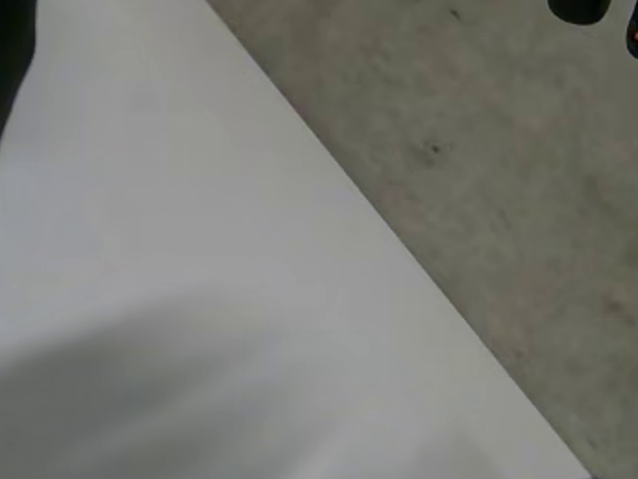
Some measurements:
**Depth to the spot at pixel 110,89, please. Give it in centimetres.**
It's roughly 42.1 cm from the lens.

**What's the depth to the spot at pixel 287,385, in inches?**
About 13.9 in.

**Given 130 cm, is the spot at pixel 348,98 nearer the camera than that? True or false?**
true

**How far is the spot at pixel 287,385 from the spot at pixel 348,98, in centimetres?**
37.6 cm or so.

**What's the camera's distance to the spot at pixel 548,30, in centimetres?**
I'd estimate 59.3 cm.

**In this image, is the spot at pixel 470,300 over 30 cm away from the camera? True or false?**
true

